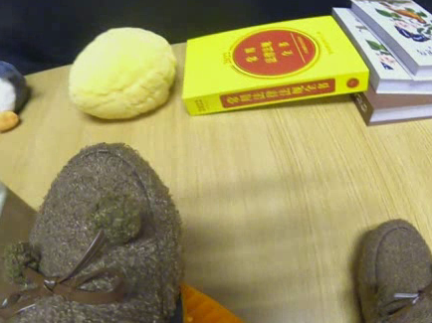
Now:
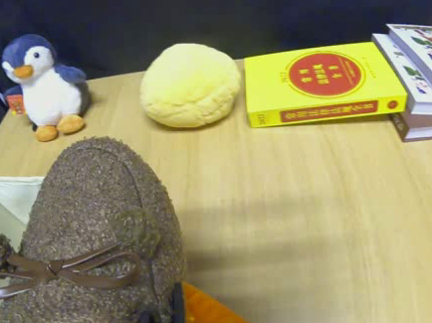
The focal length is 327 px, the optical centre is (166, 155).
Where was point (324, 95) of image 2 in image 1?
[272, 75]
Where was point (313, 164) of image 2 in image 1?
[258, 153]
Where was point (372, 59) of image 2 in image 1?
[330, 33]
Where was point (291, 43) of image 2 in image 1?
[238, 22]
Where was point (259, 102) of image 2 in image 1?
[197, 87]
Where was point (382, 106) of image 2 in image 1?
[340, 85]
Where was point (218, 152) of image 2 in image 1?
[152, 144]
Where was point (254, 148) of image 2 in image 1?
[192, 138]
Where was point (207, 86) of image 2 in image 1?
[134, 72]
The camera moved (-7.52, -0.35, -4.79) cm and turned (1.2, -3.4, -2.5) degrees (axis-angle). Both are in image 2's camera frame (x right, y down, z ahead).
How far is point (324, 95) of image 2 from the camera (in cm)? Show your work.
Match in image 1: (272, 75)
Lens distortion: too large to triangulate
Depth by eye ≈ 47.3 cm
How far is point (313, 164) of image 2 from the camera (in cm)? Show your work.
Match in image 1: (258, 153)
Lens distortion: too large to triangulate
Depth by eye ≈ 45.5 cm
